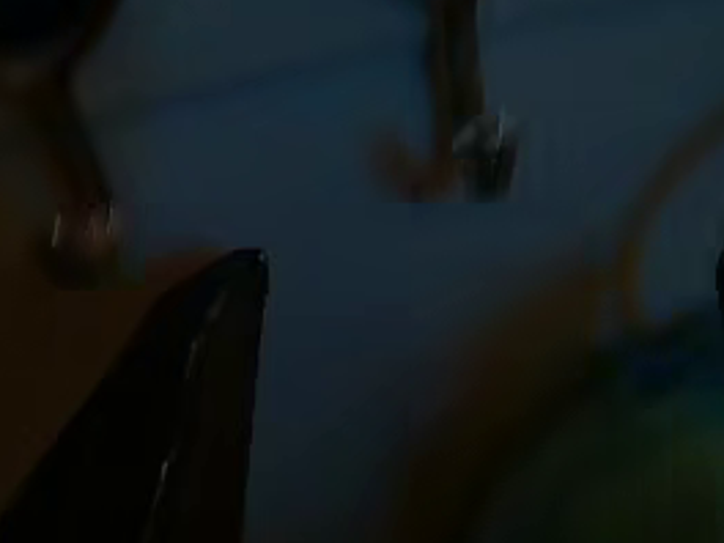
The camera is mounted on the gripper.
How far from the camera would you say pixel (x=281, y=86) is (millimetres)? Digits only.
114

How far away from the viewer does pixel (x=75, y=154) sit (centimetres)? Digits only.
11.3

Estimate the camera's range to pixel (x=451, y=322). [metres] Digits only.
0.131

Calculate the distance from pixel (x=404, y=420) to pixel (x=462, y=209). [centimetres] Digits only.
2.7

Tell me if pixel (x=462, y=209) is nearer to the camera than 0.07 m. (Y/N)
N.

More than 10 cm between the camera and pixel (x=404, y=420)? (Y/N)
Y.

